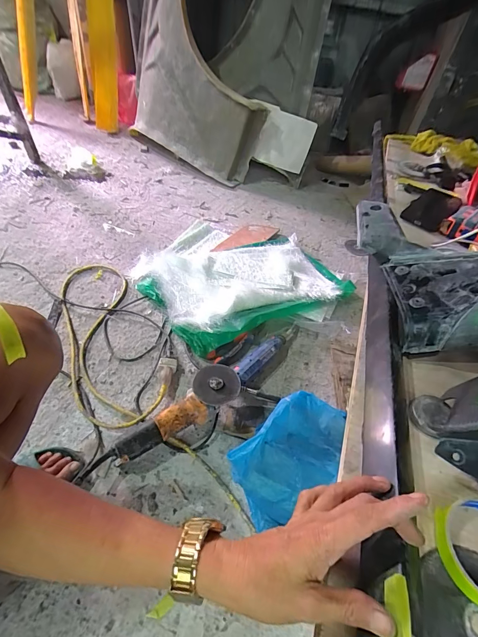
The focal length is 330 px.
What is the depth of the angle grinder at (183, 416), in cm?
73.0
